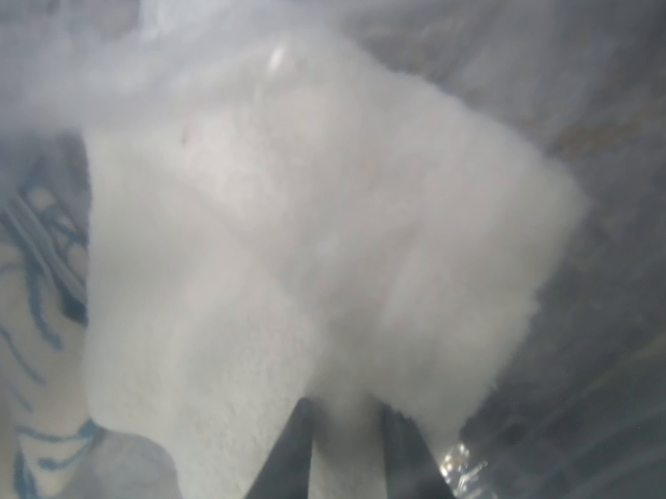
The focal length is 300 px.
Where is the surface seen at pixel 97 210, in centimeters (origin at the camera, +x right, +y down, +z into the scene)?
(-11.0, -1.7, 14.9)

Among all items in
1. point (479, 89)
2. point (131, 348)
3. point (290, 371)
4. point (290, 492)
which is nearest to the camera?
point (290, 492)

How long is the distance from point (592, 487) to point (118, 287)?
18.5cm

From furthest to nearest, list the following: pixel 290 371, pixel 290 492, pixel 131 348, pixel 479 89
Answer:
pixel 131 348 > pixel 290 371 > pixel 479 89 > pixel 290 492

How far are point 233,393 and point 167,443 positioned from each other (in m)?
0.04

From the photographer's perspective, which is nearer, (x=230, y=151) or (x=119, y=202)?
(x=230, y=151)

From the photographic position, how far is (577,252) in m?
0.08

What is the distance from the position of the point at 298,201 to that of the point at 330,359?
0.05 metres

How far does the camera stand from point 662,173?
2.61 inches

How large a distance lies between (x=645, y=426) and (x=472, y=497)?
5.0cm

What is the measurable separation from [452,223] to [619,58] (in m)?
0.06

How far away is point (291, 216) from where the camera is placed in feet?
0.34

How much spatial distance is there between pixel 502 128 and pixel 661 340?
64 millimetres

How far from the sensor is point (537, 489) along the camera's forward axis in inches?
3.23

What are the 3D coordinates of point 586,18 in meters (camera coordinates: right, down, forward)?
(0.067, -0.057, 0.073)

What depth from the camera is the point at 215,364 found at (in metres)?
0.12

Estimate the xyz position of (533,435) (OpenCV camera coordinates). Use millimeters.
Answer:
(59, 51, 83)

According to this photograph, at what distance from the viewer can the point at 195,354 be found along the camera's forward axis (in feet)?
0.40

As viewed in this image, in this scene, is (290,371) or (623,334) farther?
(290,371)

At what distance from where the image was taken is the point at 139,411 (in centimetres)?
13.3

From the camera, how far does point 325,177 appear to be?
0.10 metres

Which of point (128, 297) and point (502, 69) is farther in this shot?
point (128, 297)

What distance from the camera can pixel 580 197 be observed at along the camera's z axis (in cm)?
7.5
